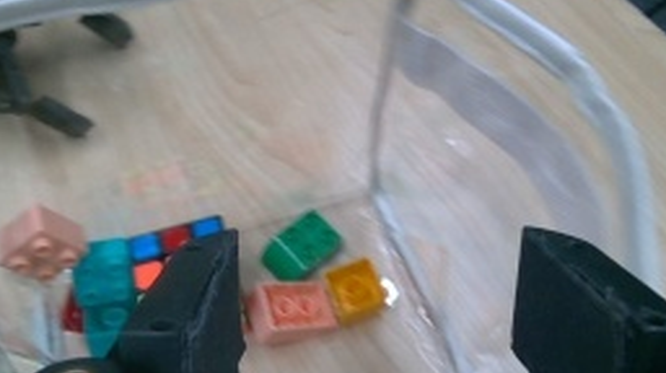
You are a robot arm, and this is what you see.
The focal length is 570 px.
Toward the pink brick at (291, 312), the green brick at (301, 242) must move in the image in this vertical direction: down.
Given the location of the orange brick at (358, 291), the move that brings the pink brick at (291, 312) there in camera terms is 41 mm right, 12 mm up and 8 mm forward.
